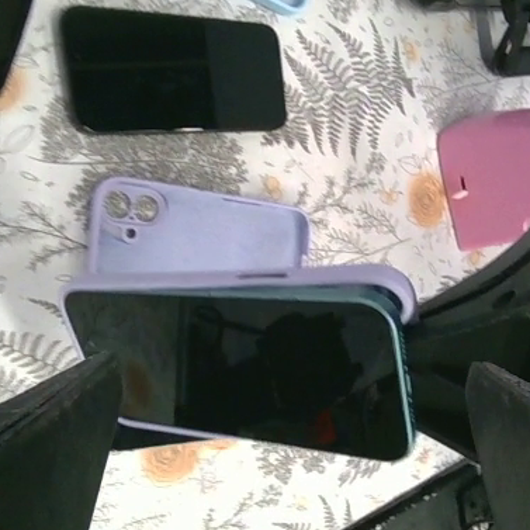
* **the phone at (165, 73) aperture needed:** 69 mm
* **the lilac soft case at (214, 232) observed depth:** 396 mm
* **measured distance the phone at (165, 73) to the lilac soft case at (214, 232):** 102 mm
